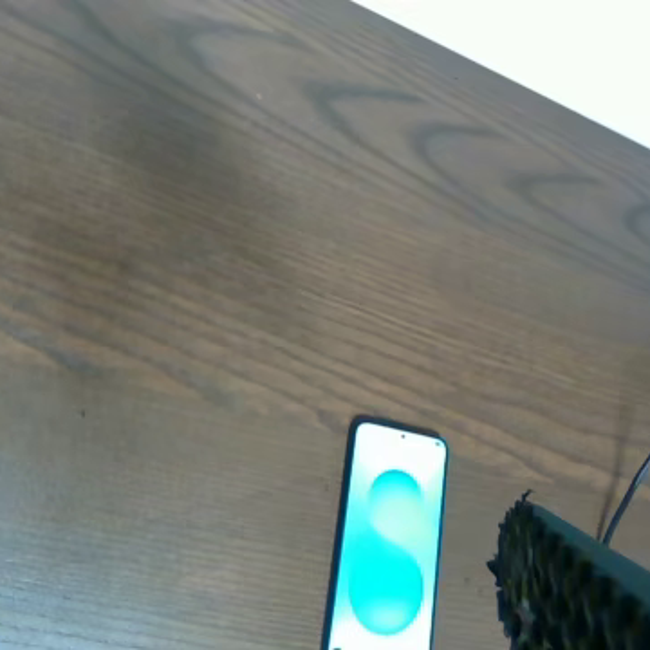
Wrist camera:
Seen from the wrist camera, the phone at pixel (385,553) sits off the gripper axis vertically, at 227 mm down.
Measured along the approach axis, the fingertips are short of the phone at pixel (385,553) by 205 mm.
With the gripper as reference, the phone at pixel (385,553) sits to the right.
